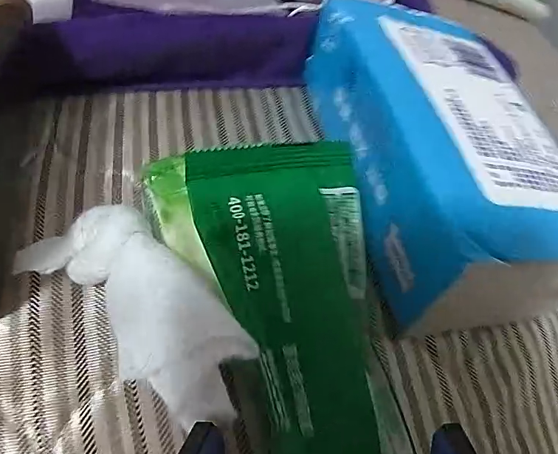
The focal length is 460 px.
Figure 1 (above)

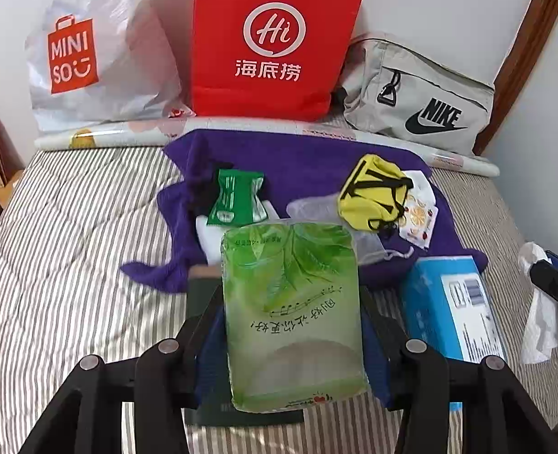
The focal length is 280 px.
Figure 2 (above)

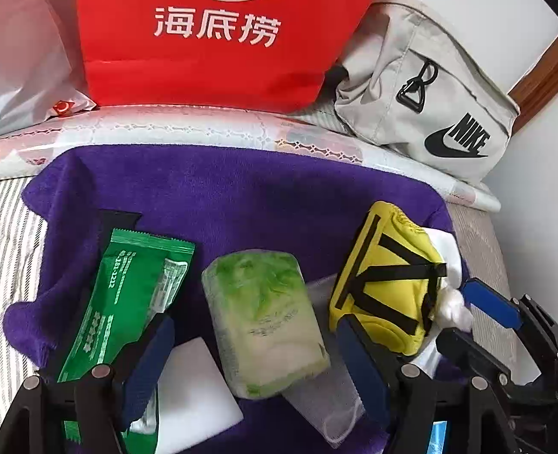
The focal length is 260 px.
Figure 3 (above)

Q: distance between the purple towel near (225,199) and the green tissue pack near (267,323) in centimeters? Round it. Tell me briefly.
About 9 centimeters, straight-line.
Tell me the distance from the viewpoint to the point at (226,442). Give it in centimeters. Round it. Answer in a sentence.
The depth is 11 centimeters.
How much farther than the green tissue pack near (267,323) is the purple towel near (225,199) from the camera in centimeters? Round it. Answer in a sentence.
I'd say 5 centimeters.
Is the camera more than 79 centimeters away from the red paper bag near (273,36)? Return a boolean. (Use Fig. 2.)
False
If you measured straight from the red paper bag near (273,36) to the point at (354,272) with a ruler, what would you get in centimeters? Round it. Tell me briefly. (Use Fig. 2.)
~35 centimeters
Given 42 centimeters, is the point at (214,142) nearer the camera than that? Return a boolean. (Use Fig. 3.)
True
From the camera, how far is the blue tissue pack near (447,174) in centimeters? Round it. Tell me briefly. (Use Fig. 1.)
Close to 15 centimeters.
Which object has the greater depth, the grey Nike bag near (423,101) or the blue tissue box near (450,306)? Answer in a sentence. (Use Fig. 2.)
I think the grey Nike bag.
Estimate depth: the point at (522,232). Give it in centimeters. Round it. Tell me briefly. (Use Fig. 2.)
Estimated at 51 centimeters.
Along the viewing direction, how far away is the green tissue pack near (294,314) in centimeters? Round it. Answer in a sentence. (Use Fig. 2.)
Its depth is about 10 centimeters.
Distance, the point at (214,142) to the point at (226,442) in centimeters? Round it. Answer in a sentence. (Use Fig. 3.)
It's about 19 centimeters.
